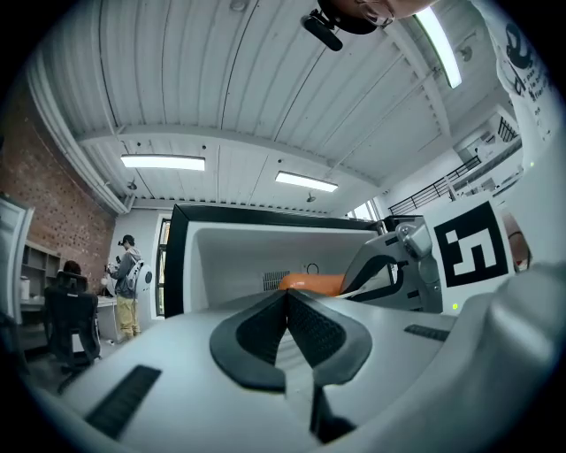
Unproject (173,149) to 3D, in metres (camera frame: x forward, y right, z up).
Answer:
(1.422, -1.565, 1.088)

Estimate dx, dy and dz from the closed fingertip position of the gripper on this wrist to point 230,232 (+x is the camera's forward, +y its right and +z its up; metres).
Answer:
(0.050, -0.075, 0.046)

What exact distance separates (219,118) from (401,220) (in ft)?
6.23

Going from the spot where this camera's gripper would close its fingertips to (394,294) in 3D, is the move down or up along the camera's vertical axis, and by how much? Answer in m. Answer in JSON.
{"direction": "down", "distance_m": 0.024}

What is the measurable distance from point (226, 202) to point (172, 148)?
1643 mm

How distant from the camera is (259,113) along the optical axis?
127.8 cm

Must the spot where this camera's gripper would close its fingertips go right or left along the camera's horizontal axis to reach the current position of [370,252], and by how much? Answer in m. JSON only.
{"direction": "right", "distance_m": 0.100}

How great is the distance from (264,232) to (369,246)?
5.43 inches

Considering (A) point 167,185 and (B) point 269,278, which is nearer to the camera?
(B) point 269,278

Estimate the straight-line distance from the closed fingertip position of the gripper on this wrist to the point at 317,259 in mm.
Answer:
333

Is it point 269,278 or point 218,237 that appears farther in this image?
point 269,278

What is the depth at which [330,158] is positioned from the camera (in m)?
2.08

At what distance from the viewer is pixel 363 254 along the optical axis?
6.17 inches

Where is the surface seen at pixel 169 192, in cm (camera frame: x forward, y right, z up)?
(221.3, -236.1, 70.2)

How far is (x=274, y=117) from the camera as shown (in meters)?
1.35

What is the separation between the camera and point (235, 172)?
213.7 centimetres

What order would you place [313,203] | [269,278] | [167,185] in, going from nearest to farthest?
[269,278], [167,185], [313,203]

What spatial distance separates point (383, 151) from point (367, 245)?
2.78 m

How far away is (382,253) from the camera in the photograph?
5.41 inches

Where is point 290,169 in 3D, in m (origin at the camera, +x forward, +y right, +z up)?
(2.228, 0.114, 0.999)

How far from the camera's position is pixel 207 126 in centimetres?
127.5

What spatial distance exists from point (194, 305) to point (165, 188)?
3095mm

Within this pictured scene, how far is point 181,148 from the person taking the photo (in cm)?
144.1

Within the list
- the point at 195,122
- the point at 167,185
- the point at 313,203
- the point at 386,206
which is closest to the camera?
the point at 195,122

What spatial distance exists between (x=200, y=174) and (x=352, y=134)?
253.7cm

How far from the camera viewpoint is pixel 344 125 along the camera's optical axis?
58.60 inches
